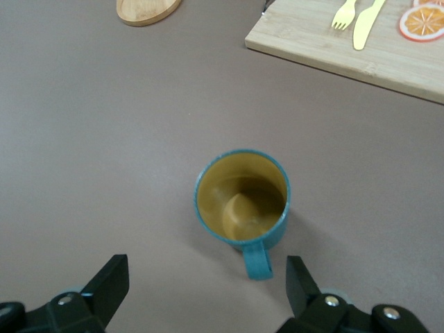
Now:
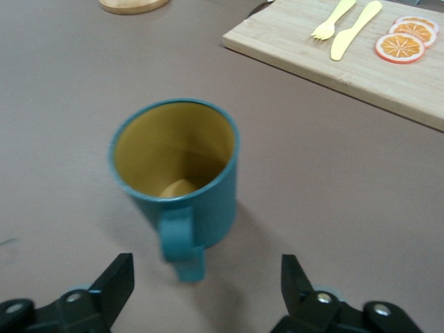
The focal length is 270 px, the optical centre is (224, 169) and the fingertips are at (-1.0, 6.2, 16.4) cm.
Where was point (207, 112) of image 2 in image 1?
[256, 157]
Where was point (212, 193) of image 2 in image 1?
[276, 228]
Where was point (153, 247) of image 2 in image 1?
[229, 252]
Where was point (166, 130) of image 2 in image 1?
[226, 169]
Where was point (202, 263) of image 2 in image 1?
[270, 265]
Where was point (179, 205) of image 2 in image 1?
[254, 243]
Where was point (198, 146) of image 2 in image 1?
[250, 174]
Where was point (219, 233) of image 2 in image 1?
[278, 238]
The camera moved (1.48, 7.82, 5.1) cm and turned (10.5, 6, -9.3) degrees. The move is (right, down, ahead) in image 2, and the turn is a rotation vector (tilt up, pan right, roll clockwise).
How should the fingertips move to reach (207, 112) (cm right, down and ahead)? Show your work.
Same point in image 1: (256, 157)
Lens distortion: small
Corrected for the turn = (256, 157) rotated by (-10.5, -6, 9.3) degrees = (225, 210)
Shift in y = 210 − 112 = 98 px
Pixels from centre = 210 − 169 = 41 px
Depth = (focal length × move down − pixels from centre × move ahead) ÷ shift = (270 × 7.82 − 41 × 5.1) ÷ 98 = (2111.4 − 209.1) ÷ 98 = 1902.3 ÷ 98 = 19.4 cm
Right of the camera = (x − centre x) × depth ÷ focal length = (207 − 224) × 19.4 ÷ 270 = -1.2 cm
Down from the camera = (y − centre y) × depth ÷ focal length = (112 − 169) × 19.4 ÷ 270 = -4.1 cm
From the fingertips = (right, down, depth) − fingertips = (-1.2, -4.1, 19.4) − (-1.0, 6.2, 16.4) = (-0.2, -10.3, 3.0) cm
Would closing now pinch that exact spot? no
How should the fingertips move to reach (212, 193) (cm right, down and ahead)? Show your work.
Same point in image 1: (276, 228)
Lens distortion: small
Corrected for the turn = (276, 228) rotated by (-10.5, -6, 9.3) degrees = (235, 287)
Shift in y = 287 − 193 = 94 px
Pixels from centre = 287 − 169 = 118 px
Depth = (focal length × move down − pixels from centre × move ahead) ÷ shift = (270 × 7.82 − 118 × 5.1) ÷ 94 = (2111.4 − 601.8) ÷ 94 = 1509.6 ÷ 94 = 16.1 cm
Right of the camera = (x − centre x) × depth ÷ focal length = (212 − 224) × 16.1 ÷ 270 = -0.7 cm
Down from the camera = (y − centre y) × depth ÷ focal length = (193 − 169) × 16.1 ÷ 270 = 1.4 cm
From the fingertips = (right, down, depth) − fingertips = (-0.7, 1.4, 16.1) − (-1.0, 6.2, 16.4) = (0.3, -4.8, -0.3) cm
Would closing now pinch that exact spot? no
